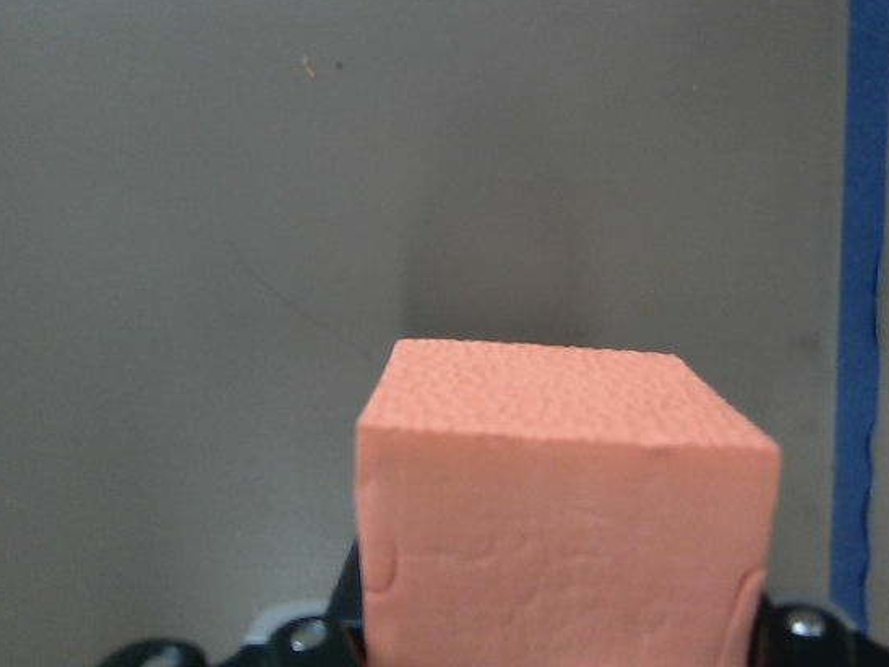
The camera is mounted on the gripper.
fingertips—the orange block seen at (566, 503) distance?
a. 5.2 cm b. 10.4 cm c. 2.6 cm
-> a
